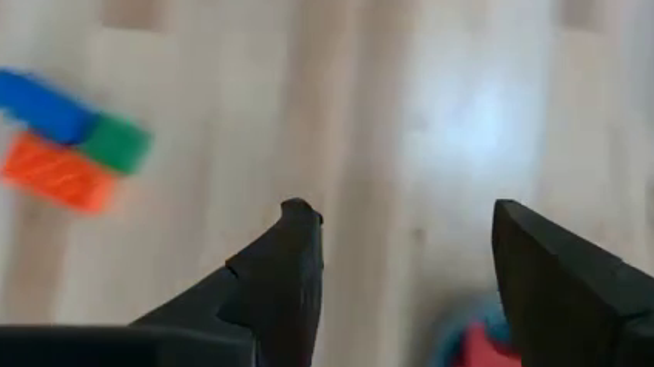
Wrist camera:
(1) Relative to the blue block located at (59, 119), is steering to the right a move away from or toward it?
Solution: away from
(2) Suppose a robot must pull the green block located at (117, 144), not push it, so it ends up further off-centre in the image. Which side of the green block located at (117, 144) should the gripper hold, left or right?
Solution: left
(3) If I poke the orange block located at (45, 167) on its left side, will it slide toward the centre of the photo?
Solution: yes
